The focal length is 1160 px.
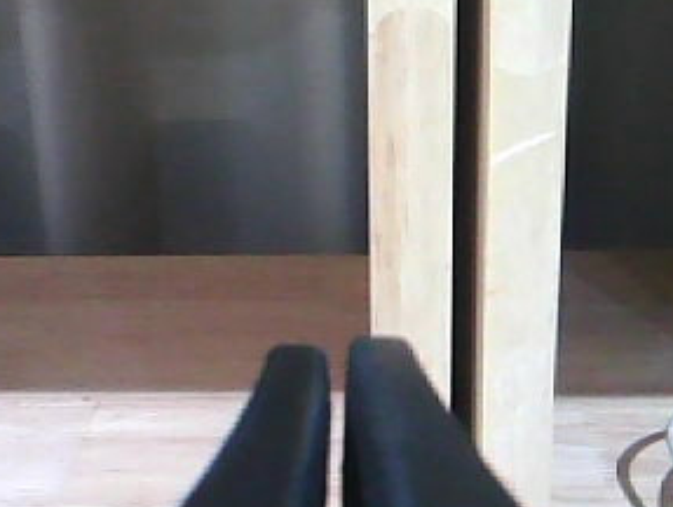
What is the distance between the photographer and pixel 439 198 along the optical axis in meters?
0.25

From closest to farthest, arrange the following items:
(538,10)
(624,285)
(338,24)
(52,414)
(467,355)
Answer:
(538,10) → (467,355) → (52,414) → (624,285) → (338,24)

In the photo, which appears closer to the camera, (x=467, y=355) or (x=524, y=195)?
(x=524, y=195)

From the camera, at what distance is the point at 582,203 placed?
624mm

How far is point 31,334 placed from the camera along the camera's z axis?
0.52 metres

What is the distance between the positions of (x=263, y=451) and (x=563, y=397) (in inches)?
15.05

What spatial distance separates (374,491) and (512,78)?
16.2 cm

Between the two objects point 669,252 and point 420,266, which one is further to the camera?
point 669,252

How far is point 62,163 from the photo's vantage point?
0.64m

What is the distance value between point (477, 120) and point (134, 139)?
409mm

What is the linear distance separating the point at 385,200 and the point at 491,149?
26mm

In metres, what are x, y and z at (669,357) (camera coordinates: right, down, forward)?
(0.137, 0.042, 0.487)

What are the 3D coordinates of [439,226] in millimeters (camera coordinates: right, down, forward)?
(22, -6, 252)

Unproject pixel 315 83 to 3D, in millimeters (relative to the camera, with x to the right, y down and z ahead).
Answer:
(-11, -91, 615)

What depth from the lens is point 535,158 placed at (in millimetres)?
248

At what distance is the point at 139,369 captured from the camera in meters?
0.49

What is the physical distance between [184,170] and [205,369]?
0.18 meters

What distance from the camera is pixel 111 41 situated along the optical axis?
61.1 centimetres

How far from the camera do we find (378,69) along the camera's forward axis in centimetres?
25.0

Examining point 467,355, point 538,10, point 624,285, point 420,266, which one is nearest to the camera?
point 538,10

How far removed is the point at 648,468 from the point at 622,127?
0.792 feet

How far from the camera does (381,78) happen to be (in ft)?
0.82

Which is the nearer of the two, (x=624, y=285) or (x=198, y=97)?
(x=624, y=285)
